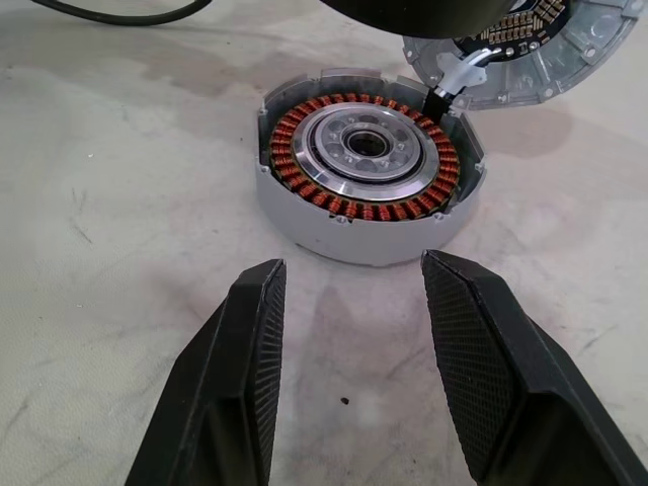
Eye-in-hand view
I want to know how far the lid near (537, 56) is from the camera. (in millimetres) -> 151 mm
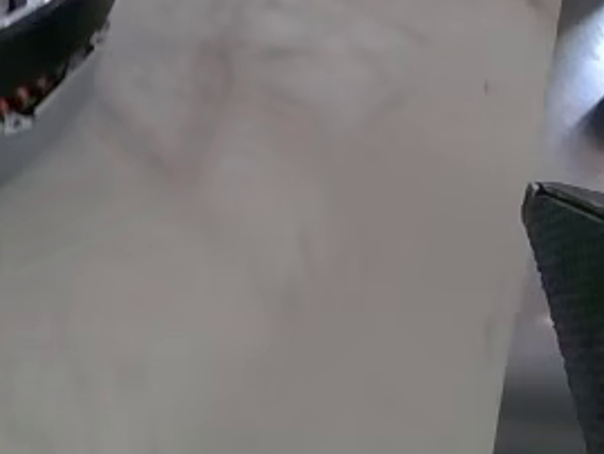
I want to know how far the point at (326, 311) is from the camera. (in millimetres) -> 236 mm
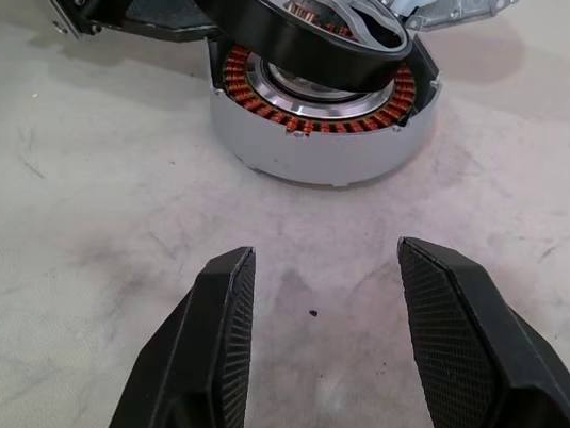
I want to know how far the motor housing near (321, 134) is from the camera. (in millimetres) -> 140 mm
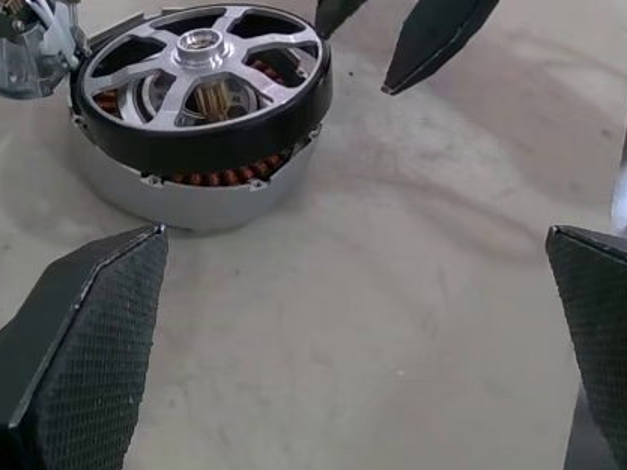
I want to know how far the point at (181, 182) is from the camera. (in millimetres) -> 191 mm
